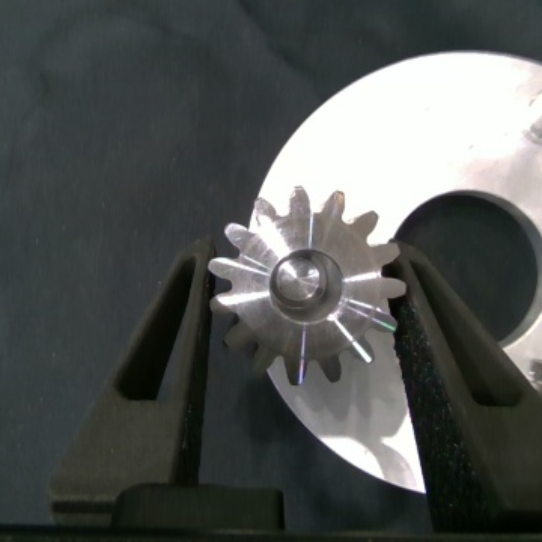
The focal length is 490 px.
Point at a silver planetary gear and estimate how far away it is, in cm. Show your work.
Pixel: (309, 294)
Endpoints: (298, 187), (313, 358)
Apparent span = √((313 − 298)² + (358 − 187)²) = 172 px
Physical span ≈ 3.7 cm
Depth = focal length × physical span ÷ apparent span = 490 × 3.7 ÷ 172 = 10.5 cm
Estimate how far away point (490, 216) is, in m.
0.151
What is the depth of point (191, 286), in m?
0.101
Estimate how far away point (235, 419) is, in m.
0.154
